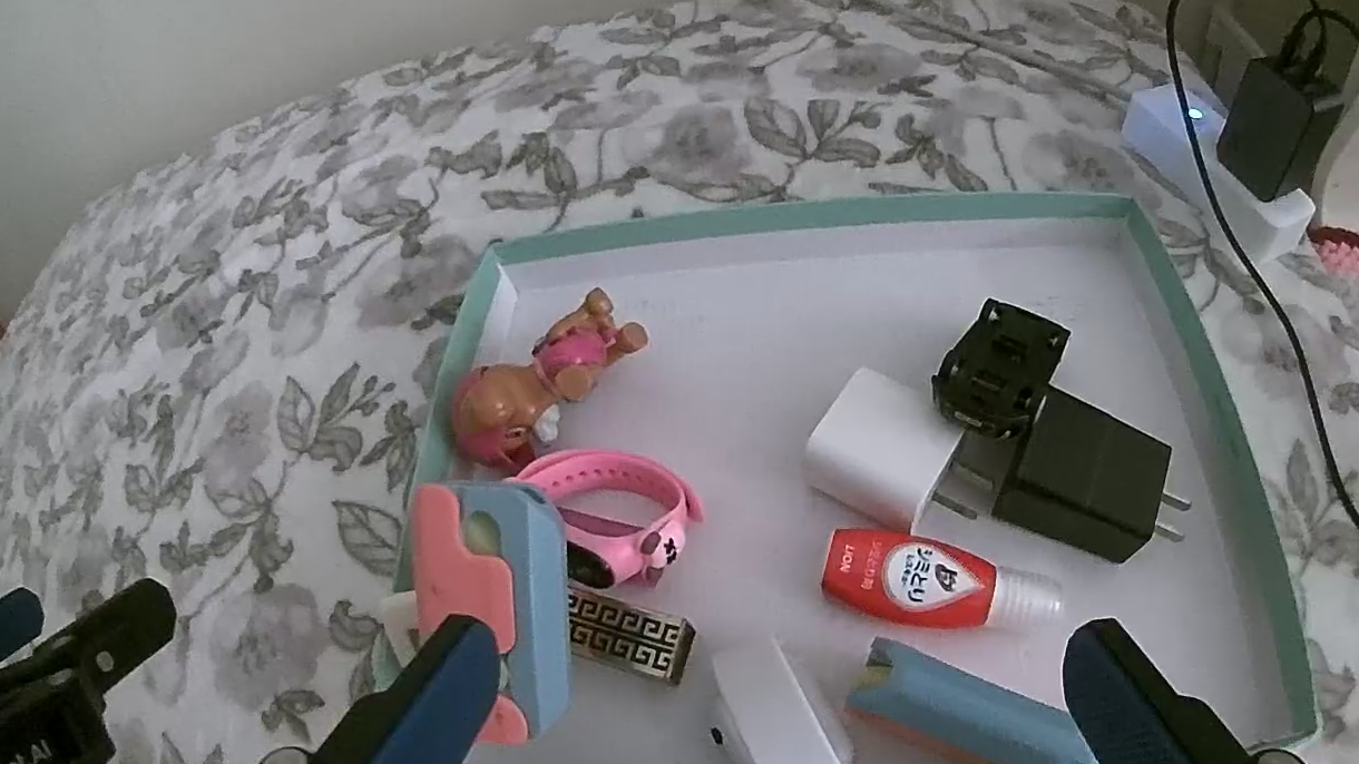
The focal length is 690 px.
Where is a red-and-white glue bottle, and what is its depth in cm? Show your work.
Pixel: (902, 578)
Endpoints: (936, 626), (952, 546)
Apparent size = sqrt((952 - 936)^2 + (626 - 546)^2) = 82 px
Actual size ≈ 2.5 cm
Distance = focal length * actual size / apparent size = 690 * 2.5 / 82 = 21.0 cm
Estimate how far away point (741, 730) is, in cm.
15.6
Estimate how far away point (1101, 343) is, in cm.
25.8
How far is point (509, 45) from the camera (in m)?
0.463
